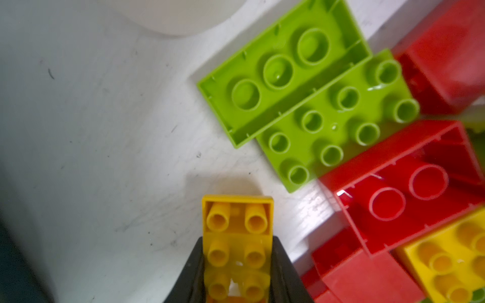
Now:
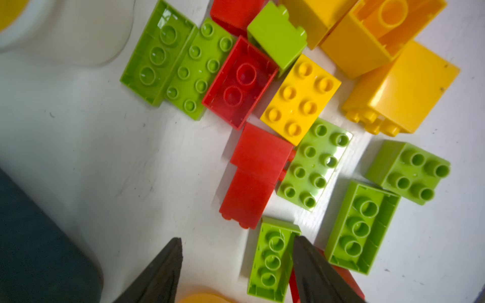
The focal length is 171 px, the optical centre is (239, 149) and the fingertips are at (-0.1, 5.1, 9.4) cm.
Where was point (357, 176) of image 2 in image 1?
out of view
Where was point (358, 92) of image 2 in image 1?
out of view
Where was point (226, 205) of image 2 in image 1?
out of view
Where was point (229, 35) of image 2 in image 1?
[413, 99]
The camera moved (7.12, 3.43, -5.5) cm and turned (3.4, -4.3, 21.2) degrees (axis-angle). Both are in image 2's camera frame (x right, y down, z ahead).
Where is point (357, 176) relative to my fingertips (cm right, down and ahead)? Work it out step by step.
In image 1: out of view, so can't triangulate
Depth by eye ~ 13.6 cm
Right of the camera ~ 9.5 cm
Down from the camera ~ 2.0 cm
Offset = (right, down, depth) - fingertips = (9.5, 2.0, 13.6) - (-0.1, 5.1, 9.4) = (9.6, -3.1, 4.2) cm
Would closing now pinch that exact spot? no
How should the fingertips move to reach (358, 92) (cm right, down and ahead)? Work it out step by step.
In image 1: out of view, so can't triangulate
Depth by eye ~ 11.4 cm
Right of the camera ~ 8.0 cm
Down from the camera ~ -3.5 cm
Offset = (right, down, depth) - fingertips = (8.0, -3.5, 11.4) - (-0.1, 5.1, 9.4) = (8.1, -8.6, 2.0) cm
Would closing now pinch that exact spot? no
